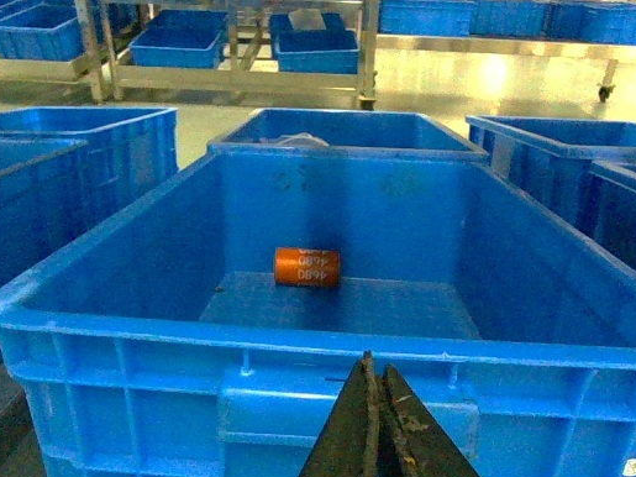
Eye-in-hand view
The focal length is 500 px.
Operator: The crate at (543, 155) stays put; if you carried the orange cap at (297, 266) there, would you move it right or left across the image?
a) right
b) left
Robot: a)
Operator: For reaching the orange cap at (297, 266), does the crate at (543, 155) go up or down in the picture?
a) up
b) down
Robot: b)
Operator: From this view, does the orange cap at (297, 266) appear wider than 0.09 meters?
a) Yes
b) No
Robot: b)
